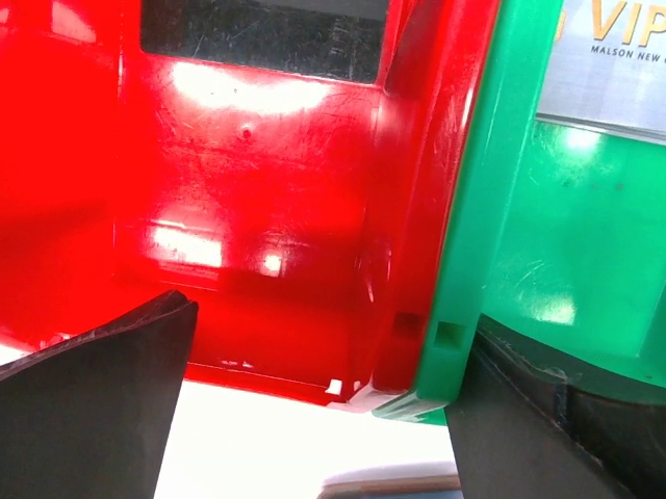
Question: How big is the sideways gap from the hand to the silver credit card @ (654, 73), and which way? Roughly is fine.
Answer: right 12 centimetres

Question: Please estimate how far the silver credit card @ (654, 73) lies ahead of the gripper tips along its pointing axis. Roughly is fine.
Answer: 6 centimetres

Question: so is the black credit card @ (263, 26) left of the tool tip or what
Answer: yep

Question: gripper to the green bin @ (586, 239): go left or go right?
Answer: right

Question: Distance from the jaw tips to the black credit card @ (263, 26) along the approach axis? Roughly is fine.
Answer: 8 centimetres

